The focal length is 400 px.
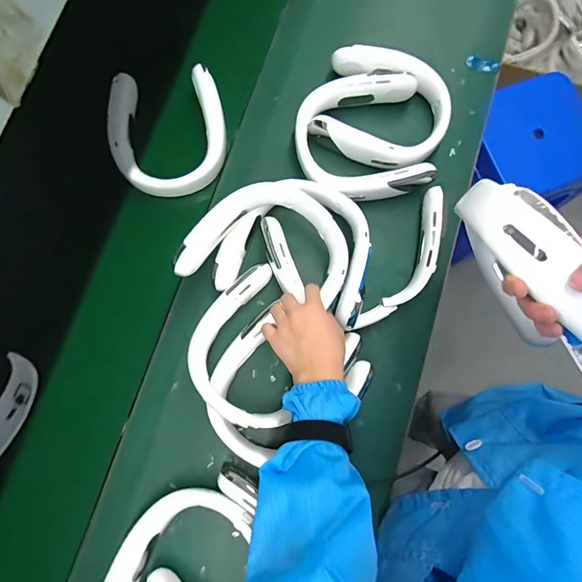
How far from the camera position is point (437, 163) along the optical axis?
2.188 feet

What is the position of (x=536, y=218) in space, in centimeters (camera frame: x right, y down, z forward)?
(20.2, -5.9, 32.7)

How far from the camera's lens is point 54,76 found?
0.750 metres

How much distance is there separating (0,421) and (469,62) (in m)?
0.942

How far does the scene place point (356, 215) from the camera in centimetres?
57.2

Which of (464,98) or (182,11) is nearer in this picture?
(464,98)

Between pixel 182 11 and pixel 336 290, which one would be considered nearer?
pixel 336 290

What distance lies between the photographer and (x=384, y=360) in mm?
589

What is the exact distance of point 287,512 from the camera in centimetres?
33.0

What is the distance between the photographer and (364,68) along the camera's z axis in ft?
2.127

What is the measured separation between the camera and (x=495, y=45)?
0.689 meters

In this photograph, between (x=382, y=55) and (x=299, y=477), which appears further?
(x=382, y=55)

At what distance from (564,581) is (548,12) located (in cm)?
172.3

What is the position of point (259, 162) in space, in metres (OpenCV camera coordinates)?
(-0.052, -0.211, 0.649)

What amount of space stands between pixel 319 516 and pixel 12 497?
541 mm

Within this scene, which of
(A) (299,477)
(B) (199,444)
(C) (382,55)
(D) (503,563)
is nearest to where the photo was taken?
(D) (503,563)

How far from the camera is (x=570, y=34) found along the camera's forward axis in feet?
4.358

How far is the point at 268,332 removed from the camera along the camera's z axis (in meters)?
0.486

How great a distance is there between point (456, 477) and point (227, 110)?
2.055 feet

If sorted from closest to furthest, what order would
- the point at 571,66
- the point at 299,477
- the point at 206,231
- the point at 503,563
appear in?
the point at 503,563 < the point at 299,477 < the point at 206,231 < the point at 571,66

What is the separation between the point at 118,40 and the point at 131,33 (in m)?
0.028

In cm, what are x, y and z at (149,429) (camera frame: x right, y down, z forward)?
(-20.4, 20.0, 57.2)

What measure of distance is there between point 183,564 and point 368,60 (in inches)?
31.39
